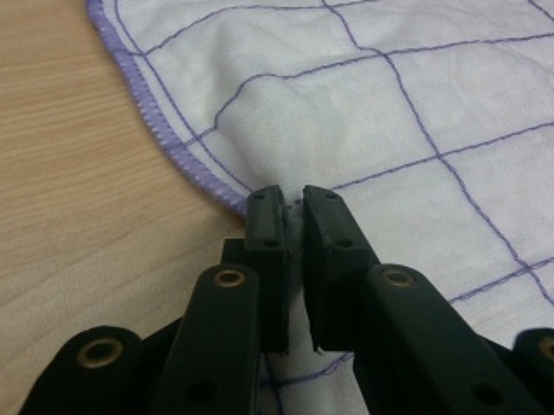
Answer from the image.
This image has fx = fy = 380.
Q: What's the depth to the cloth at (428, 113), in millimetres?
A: Approximately 148 millimetres.
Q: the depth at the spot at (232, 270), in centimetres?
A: About 7.3 centimetres from the camera.
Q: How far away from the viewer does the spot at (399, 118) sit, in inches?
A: 5.7 inches from the camera.
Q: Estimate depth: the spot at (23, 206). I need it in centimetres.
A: About 10.9 centimetres.
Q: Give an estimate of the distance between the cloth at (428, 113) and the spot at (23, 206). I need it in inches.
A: Roughly 5.7 inches.
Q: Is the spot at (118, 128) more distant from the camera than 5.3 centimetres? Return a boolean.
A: true
